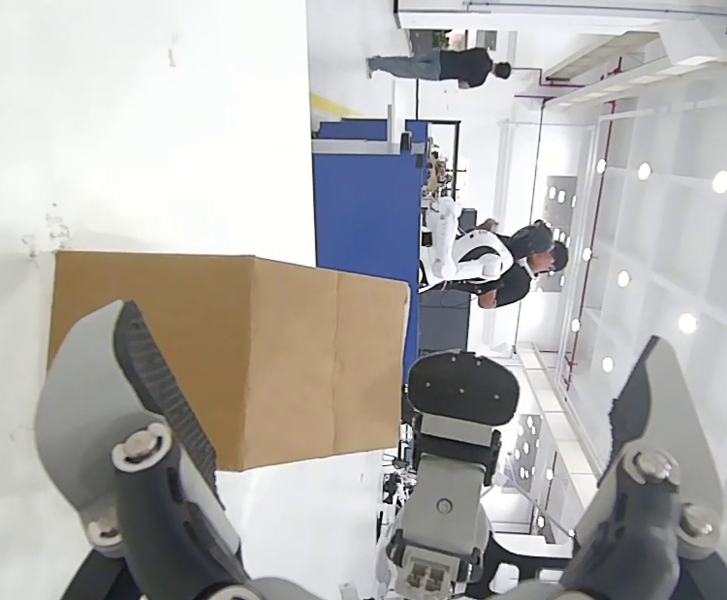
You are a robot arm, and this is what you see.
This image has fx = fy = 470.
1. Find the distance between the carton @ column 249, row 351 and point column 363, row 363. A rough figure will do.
Roughly 6 cm.
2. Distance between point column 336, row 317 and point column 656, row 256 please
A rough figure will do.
Approximately 685 cm.
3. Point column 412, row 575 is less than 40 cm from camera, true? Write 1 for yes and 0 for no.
1
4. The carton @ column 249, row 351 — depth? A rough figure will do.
The carton @ column 249, row 351 sits about 16 cm away.
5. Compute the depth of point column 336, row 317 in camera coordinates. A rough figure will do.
19 cm.
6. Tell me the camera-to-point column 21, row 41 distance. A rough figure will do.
That's 17 cm.
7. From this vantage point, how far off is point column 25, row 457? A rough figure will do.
17 cm or so.
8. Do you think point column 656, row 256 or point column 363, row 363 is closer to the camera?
Looks like point column 363, row 363.
